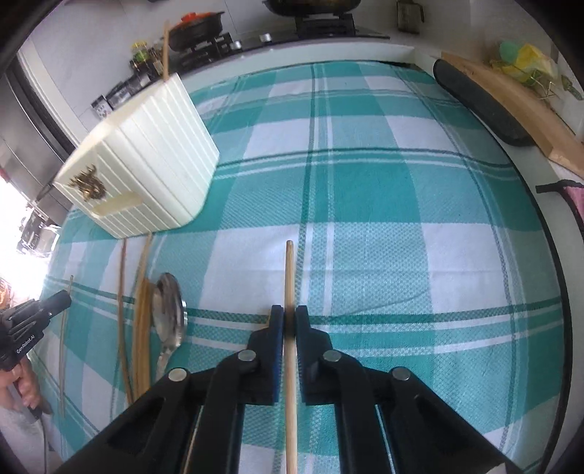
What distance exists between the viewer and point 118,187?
0.498 feet

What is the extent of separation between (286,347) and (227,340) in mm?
56

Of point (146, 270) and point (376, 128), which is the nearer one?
point (146, 270)

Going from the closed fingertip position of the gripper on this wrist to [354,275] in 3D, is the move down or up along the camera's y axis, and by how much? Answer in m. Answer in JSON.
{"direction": "up", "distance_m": 0.020}

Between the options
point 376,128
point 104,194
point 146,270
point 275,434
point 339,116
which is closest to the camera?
point 275,434

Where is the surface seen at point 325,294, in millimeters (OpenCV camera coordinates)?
(26, 29, 153)

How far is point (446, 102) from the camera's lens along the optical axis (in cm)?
23.7

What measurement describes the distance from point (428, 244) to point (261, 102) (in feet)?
1.093

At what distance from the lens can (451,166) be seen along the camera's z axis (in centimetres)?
17.7

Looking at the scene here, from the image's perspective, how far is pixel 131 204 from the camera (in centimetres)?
17.4

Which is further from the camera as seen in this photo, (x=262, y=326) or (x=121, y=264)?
(x=121, y=264)

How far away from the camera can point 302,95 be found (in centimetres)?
30.2

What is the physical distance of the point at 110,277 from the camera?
21.1 centimetres

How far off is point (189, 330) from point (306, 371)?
129 mm

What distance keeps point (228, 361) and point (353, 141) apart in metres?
0.239

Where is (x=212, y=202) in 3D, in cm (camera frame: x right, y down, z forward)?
(-7.8, -5.2, 22.0)

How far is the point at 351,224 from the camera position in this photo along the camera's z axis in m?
0.172

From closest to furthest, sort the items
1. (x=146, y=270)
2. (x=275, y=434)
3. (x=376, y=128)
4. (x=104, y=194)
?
(x=275, y=434) < (x=104, y=194) < (x=146, y=270) < (x=376, y=128)

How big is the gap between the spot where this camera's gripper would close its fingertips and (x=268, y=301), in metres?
0.034

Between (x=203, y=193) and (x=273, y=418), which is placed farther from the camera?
(x=203, y=193)

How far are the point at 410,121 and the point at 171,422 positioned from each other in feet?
1.107

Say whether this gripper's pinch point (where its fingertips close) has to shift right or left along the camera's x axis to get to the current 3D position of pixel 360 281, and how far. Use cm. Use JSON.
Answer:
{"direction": "right", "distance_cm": 5.0}

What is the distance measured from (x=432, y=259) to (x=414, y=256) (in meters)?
0.015

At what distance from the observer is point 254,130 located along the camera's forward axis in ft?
0.888

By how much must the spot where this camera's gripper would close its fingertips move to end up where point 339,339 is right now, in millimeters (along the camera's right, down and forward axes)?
(33, 21, 7)

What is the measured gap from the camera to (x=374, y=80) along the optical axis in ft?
0.975

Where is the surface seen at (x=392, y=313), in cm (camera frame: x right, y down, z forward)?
(7.0, 4.1, 13.4)
